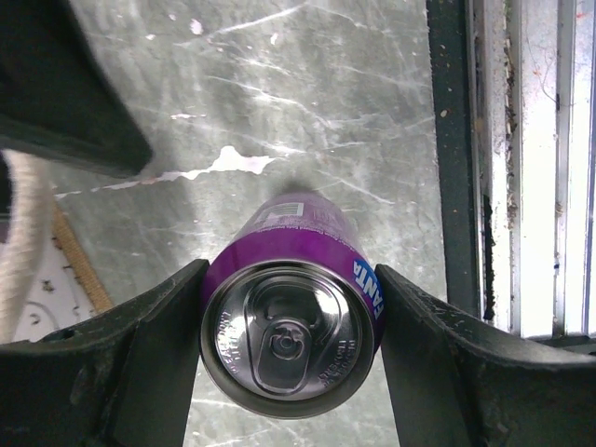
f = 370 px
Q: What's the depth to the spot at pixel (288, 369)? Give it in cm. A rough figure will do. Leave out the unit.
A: 11
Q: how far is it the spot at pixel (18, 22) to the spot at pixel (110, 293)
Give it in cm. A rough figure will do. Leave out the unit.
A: 22
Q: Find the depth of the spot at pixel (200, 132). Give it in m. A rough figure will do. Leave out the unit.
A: 0.23
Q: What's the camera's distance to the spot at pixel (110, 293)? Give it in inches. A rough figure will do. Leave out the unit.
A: 10
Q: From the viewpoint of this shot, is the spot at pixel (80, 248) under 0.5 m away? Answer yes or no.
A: Yes.
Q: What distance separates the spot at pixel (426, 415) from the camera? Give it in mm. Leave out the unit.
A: 91
